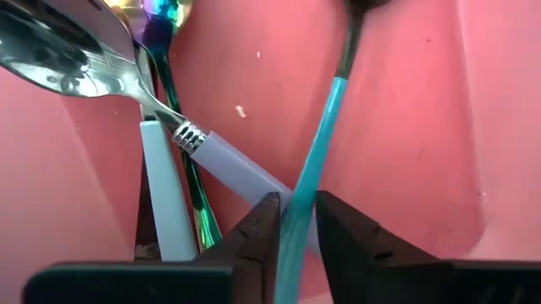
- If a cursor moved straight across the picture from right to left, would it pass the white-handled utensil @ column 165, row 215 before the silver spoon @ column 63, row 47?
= yes
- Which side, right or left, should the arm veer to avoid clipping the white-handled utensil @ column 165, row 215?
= right
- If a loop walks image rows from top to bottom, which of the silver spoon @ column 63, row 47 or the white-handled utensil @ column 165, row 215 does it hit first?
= the silver spoon
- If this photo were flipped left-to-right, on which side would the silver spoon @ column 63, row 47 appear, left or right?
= right
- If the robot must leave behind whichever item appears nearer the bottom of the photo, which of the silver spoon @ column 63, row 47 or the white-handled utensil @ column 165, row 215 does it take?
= the silver spoon
